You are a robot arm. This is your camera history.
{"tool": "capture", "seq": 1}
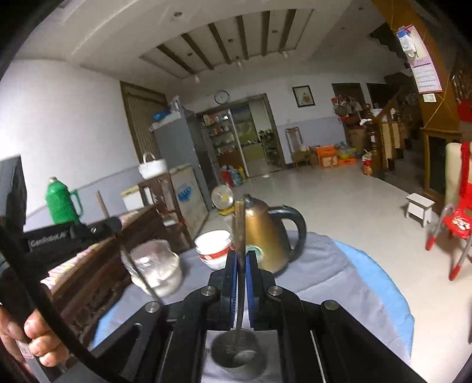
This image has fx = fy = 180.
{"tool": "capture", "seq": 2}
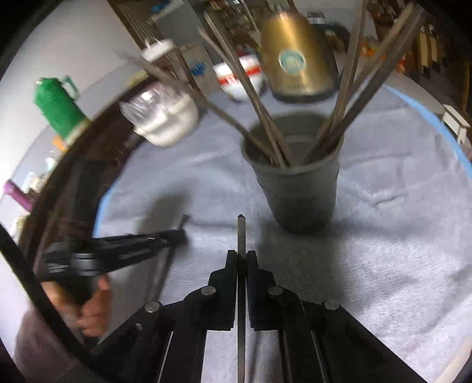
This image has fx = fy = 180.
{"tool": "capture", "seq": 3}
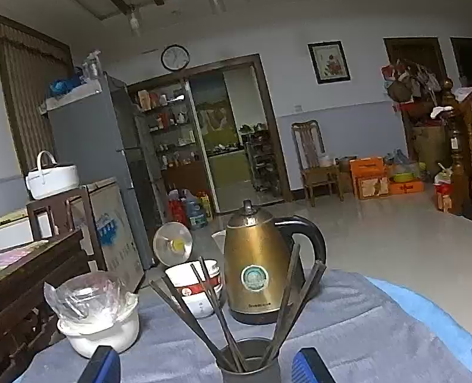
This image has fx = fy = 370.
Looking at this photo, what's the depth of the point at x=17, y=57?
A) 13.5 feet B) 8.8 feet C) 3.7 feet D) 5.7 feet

B) 8.8 feet

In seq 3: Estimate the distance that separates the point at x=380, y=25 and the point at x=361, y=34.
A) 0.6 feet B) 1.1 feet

B) 1.1 feet

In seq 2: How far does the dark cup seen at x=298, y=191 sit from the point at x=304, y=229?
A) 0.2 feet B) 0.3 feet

A) 0.2 feet

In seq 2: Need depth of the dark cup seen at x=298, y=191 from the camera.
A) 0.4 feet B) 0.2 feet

A) 0.4 feet

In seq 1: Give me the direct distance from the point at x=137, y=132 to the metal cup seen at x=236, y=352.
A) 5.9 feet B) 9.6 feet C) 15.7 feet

B) 9.6 feet

